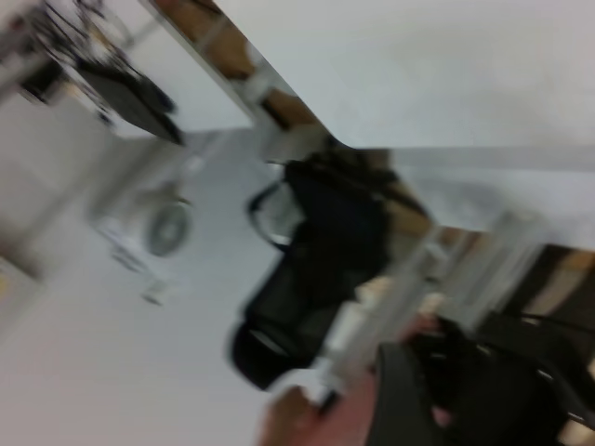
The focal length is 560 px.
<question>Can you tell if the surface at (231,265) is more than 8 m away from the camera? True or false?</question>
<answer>false</answer>
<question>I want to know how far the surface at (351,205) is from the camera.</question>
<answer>approximately 2.30 m</answer>
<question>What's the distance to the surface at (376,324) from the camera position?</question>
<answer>approximately 1.56 m</answer>
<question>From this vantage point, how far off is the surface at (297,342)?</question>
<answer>approximately 2.64 m</answer>
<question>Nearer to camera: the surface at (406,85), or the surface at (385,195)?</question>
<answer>the surface at (406,85)</answer>
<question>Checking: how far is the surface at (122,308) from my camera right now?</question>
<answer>approximately 3.15 m</answer>
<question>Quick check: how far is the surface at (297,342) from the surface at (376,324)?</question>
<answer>approximately 1.12 m</answer>
